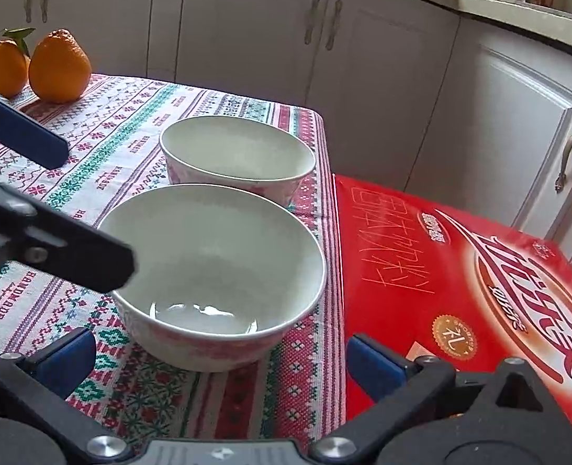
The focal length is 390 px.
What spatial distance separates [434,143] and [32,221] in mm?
1118

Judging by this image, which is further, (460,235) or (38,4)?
(38,4)

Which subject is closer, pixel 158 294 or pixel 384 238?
pixel 158 294

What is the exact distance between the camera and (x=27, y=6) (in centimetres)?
82.3

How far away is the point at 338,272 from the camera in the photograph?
10.60 inches

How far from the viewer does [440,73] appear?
3.255 ft

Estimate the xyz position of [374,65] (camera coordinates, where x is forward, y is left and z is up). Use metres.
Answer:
(0.991, -0.256, 0.455)

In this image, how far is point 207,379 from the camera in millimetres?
173

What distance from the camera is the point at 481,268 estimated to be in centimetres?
32.9

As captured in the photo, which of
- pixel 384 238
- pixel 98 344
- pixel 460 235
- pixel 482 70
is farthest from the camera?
pixel 482 70

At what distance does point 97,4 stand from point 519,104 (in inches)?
42.10

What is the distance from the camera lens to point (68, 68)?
1.223 ft

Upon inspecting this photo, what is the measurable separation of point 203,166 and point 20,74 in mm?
321

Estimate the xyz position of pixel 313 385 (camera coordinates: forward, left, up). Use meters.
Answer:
(0.184, -0.016, -0.076)

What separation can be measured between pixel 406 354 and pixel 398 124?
3.208ft

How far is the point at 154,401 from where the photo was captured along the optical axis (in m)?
0.156

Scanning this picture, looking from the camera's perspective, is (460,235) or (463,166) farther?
(463,166)

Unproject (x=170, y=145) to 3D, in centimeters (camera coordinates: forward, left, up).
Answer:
(26.4, 8.1, 6.3)

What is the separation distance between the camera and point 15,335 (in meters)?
0.159

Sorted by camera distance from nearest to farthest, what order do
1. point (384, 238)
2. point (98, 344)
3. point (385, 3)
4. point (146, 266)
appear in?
point (98, 344) → point (146, 266) → point (384, 238) → point (385, 3)

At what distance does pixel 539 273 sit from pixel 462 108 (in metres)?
0.675

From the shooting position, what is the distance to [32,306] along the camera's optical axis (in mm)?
177

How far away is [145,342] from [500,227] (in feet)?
1.343
